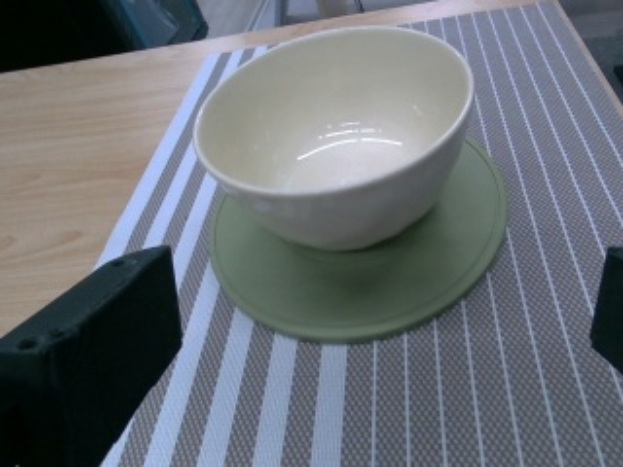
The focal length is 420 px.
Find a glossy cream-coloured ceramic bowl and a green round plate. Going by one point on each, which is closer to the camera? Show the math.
Glossy cream-coloured ceramic bowl: at (328, 131), depth ≈ 24.6 cm
Green round plate: at (324, 296), depth ≈ 19.5 cm
Compare the depths: 19.5 < 24.6
Closer: green round plate
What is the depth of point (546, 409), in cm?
15.2
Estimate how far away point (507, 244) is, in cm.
20.0
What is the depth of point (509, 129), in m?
0.251
